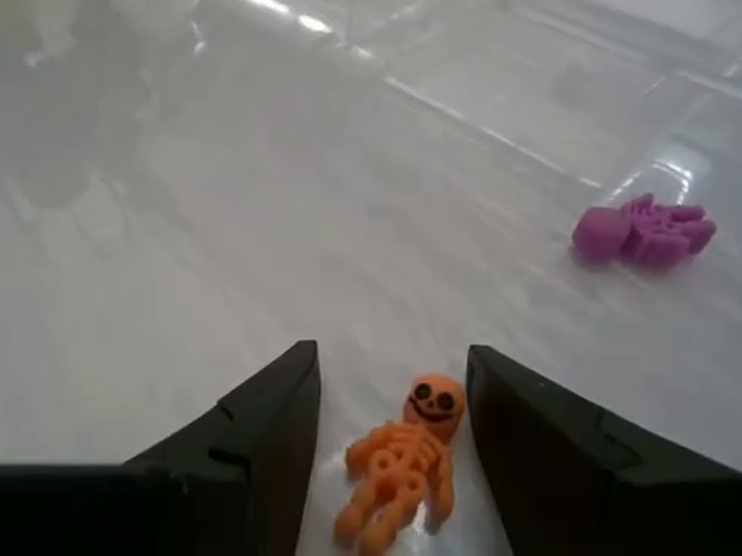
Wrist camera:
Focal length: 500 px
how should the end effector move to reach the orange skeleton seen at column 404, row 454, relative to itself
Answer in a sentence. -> The fingertips need to go 0.1 cm to the right, 0.9 cm down and 1.8 cm back.
